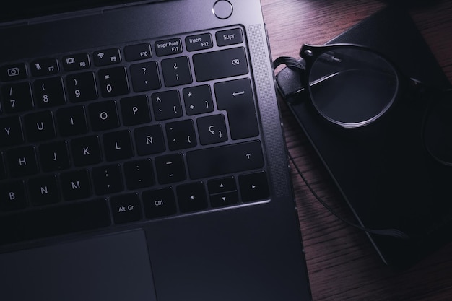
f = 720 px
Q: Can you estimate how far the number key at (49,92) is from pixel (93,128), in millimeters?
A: Around 29 millimeters
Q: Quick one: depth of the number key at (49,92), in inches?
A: Around 14.8 inches
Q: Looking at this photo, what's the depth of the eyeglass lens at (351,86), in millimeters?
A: Around 410 millimeters
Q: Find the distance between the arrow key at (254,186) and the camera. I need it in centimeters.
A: Around 37.6 centimeters
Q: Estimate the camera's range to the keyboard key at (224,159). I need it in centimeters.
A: Around 37.5 centimeters
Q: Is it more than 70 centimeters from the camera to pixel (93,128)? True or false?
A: False
